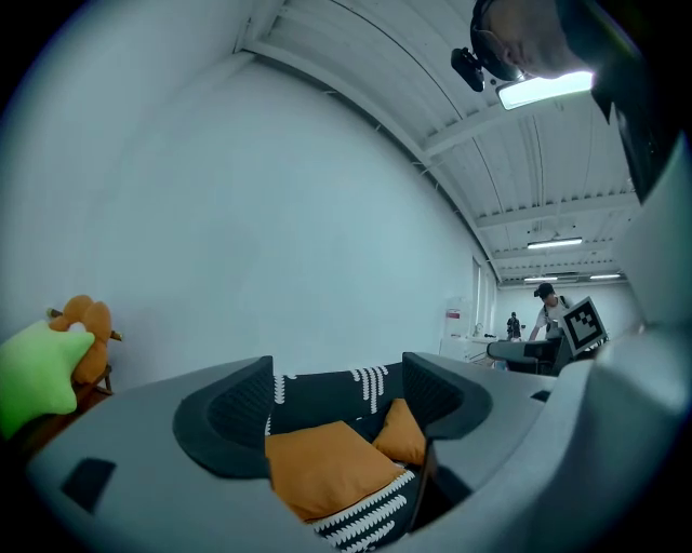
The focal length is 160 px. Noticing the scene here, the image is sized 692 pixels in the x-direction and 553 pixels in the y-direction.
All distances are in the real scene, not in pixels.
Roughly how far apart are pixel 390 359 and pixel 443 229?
1.676 m

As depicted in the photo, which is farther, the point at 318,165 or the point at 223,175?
the point at 318,165

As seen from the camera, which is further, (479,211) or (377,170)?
(479,211)

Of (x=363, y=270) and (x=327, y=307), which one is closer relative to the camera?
(x=327, y=307)

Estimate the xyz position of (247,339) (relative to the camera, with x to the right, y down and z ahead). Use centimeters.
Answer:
(-40.9, 26.9, 62.0)

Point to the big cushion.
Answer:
(323, 466)

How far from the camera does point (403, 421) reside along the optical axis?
623 mm

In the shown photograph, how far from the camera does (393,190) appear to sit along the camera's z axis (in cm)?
127.0

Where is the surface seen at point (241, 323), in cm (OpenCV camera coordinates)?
(-42.5, 19.6, 61.4)

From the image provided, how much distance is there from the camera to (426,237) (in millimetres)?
1524

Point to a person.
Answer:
(545,308)

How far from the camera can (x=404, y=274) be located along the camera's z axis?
1.257m

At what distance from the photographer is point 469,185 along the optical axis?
171.2cm

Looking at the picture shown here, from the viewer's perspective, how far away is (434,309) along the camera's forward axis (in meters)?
1.523

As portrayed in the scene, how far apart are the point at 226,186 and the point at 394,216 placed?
1.140 metres

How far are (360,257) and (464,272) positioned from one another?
214.0 centimetres

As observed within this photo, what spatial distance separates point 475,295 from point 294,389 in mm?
3714

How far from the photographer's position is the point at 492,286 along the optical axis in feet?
12.594

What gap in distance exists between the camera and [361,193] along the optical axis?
105.4 centimetres
